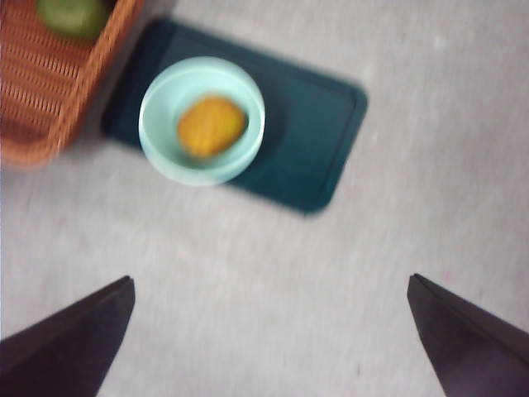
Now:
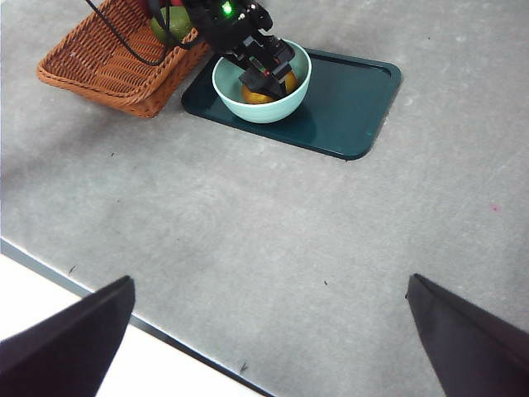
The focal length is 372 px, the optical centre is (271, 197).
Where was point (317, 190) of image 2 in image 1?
[275, 256]
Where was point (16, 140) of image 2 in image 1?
out of view
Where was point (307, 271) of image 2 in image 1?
[267, 352]
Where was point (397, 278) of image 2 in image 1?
[352, 356]
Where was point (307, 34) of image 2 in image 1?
[258, 16]
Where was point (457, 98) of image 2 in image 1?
[426, 135]
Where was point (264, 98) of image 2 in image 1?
[206, 144]
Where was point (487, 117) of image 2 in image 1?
[453, 163]
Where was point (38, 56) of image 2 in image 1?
out of view
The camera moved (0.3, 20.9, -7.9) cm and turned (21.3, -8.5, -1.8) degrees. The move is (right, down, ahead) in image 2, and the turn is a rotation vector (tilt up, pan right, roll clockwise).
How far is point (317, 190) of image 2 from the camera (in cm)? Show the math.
In image 1: (275, 256)
Lens distortion: small
With the camera's turn undone = (275, 256) rotated by (-21.3, 8.5, 1.8) degrees = (331, 418)
Shift in y = 418 - 190 = 228 px
Pixels from centre = 418 - 197 = 221 px
Depth = (focal length * move down - pixels from centre * move ahead) / shift = (372 * 20.9 - 221 * (-7.9)) / 228 = (7774.8 - (-1745.9)) / 228 = 9520.7 / 228 = 41.8 cm
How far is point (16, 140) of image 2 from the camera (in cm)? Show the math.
In image 1: out of view, so can't triangulate
Depth: about 52.7 cm
